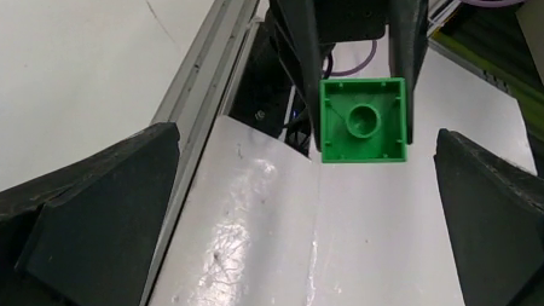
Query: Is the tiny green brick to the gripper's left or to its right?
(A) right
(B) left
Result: A
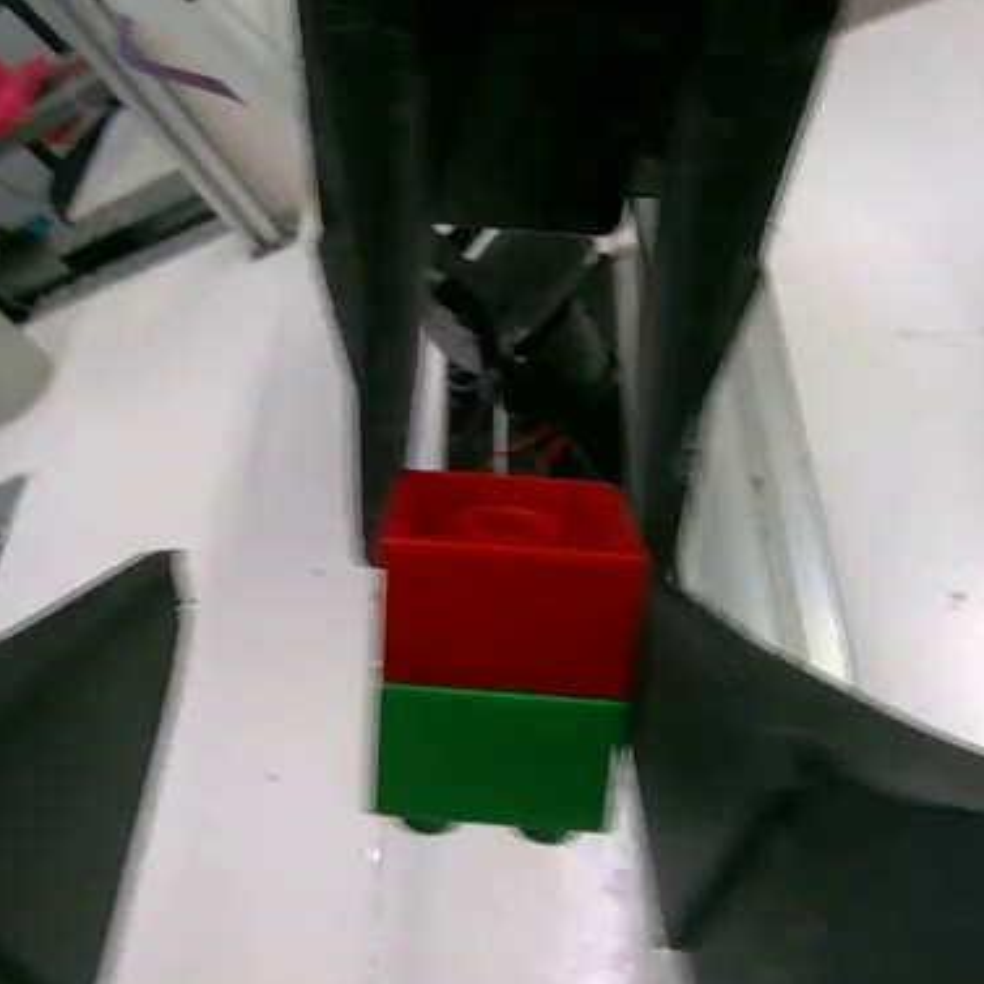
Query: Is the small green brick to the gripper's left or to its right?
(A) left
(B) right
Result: B
